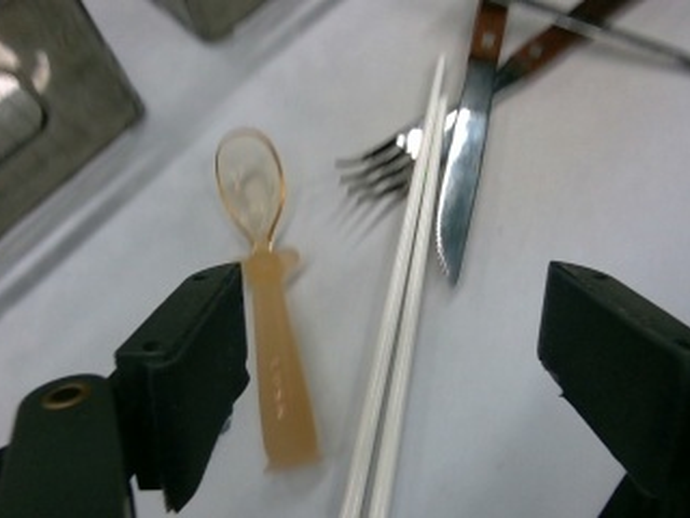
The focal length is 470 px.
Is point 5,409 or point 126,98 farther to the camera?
point 126,98

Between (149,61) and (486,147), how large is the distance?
0.530ft

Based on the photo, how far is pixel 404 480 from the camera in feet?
0.530

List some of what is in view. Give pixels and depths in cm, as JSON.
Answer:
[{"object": "amber plastic spoon", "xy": [268, 324], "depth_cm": 17.0}, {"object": "steel knife", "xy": [466, 162], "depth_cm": 19.6}, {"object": "fork", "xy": [380, 167], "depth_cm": 20.1}]

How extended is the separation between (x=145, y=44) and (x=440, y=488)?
23.2cm

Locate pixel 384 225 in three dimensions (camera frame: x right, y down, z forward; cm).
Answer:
(1.7, -1.4, 19.3)

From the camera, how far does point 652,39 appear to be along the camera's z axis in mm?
222

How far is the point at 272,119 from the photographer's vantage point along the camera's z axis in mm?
210

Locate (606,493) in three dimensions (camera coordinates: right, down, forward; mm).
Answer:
(91, 82, 159)

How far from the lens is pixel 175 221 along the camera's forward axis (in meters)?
0.195

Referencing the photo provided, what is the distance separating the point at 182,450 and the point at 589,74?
9.18 inches

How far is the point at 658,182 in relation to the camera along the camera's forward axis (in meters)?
0.197

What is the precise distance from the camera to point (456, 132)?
0.201 meters

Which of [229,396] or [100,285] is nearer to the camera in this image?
[229,396]

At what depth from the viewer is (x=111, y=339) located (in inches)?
7.05

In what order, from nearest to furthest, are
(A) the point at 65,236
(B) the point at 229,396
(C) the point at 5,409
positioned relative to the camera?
1. (B) the point at 229,396
2. (C) the point at 5,409
3. (A) the point at 65,236

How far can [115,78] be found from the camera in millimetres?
185

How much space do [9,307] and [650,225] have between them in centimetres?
26.0
